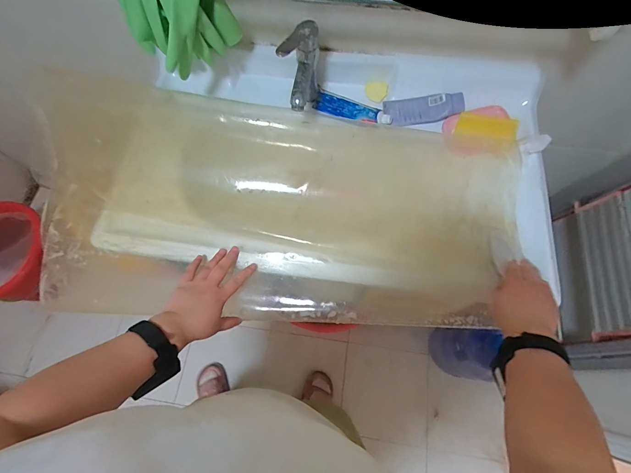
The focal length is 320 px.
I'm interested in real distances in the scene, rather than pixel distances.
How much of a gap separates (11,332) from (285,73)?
1.424 m

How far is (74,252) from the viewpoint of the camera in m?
0.571

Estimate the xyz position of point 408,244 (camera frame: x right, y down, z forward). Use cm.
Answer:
(17.0, 1.4, 58.8)

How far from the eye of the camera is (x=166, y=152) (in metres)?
0.594

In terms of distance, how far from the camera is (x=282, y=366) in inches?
47.33

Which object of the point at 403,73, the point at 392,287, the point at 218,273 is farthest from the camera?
the point at 403,73

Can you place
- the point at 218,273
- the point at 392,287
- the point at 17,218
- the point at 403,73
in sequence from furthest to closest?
the point at 17,218, the point at 403,73, the point at 392,287, the point at 218,273

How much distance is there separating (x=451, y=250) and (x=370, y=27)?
0.458m

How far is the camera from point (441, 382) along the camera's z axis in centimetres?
114.1

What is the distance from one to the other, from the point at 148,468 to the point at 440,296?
0.484 metres

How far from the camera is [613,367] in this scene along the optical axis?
0.719m

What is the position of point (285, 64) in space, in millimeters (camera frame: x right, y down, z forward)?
(-67, -377, 708)

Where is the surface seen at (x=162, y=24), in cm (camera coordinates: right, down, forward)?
(-25.2, -34.9, 53.0)

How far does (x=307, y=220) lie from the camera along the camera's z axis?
1.952ft

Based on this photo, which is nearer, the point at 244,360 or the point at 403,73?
the point at 403,73

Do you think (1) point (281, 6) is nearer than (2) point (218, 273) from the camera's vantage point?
No

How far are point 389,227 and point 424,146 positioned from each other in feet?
0.516

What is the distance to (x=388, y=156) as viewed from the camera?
579 mm

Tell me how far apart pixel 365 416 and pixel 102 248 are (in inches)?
40.22

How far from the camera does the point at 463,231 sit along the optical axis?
586 millimetres

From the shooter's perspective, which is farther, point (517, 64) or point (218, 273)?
point (517, 64)

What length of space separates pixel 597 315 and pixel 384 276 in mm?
559

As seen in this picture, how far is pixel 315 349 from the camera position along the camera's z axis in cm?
121.3
